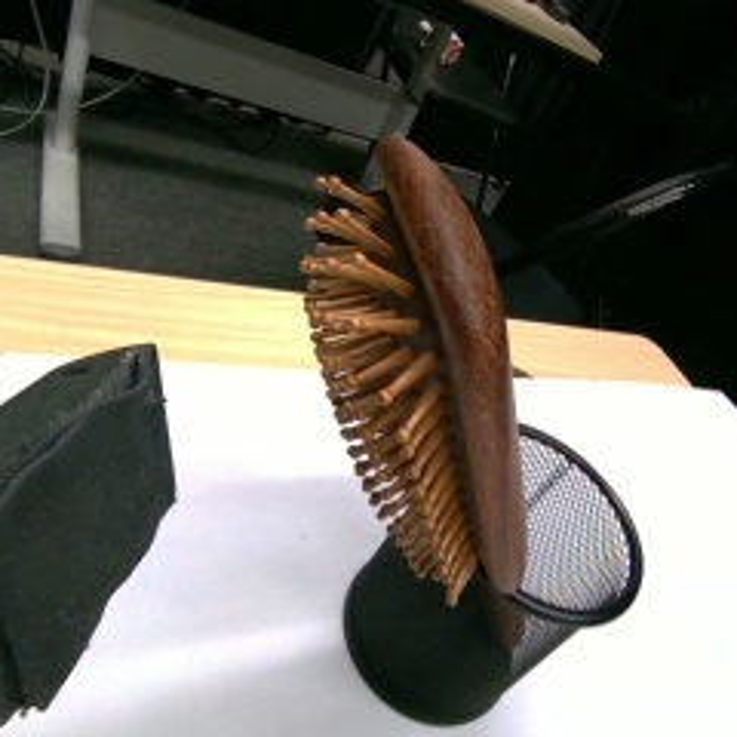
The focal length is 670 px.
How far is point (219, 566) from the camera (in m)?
0.280
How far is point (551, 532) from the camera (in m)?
0.298
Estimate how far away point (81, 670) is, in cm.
22.8
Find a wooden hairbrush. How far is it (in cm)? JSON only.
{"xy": [403, 296], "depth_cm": 13.8}
